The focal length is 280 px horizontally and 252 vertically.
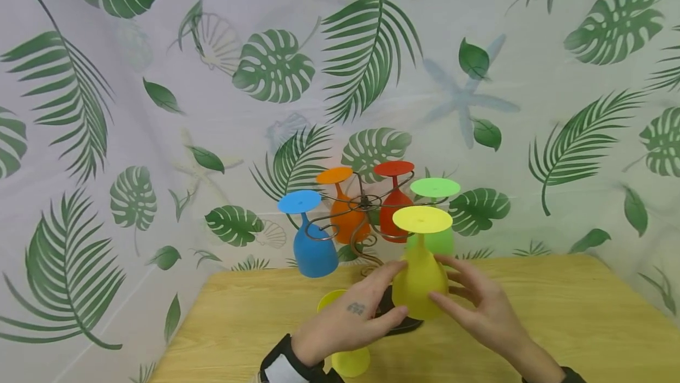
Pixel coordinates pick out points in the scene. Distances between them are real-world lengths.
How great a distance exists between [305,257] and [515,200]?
0.494m

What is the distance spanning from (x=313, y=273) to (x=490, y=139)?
462 millimetres

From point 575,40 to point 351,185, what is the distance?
0.483 meters

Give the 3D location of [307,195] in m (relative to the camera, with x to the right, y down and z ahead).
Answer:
(-0.057, 0.007, 0.487)

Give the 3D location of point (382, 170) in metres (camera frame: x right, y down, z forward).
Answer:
(0.082, -0.044, 0.546)

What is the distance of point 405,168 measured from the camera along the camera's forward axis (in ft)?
1.756

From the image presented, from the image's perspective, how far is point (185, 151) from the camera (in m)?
0.603

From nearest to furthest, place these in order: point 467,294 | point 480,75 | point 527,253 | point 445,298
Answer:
point 445,298
point 467,294
point 480,75
point 527,253

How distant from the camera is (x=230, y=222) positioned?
0.704 m

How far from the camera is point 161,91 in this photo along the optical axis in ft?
1.745

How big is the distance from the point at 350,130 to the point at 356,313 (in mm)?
369

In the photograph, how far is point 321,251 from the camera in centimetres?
53.6

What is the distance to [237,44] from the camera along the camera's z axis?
479 mm

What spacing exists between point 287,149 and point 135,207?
0.313m

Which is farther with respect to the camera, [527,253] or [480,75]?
[527,253]

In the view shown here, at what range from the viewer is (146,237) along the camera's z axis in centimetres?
54.4

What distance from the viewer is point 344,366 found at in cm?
52.8

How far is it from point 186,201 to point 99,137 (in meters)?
0.263

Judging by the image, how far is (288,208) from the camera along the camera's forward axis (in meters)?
0.482

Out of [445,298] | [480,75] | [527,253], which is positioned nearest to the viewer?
[445,298]

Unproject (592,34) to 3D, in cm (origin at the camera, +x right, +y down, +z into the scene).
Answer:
(42.9, -29.5, 49.7)

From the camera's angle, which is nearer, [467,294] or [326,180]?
[467,294]

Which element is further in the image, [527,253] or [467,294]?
[527,253]
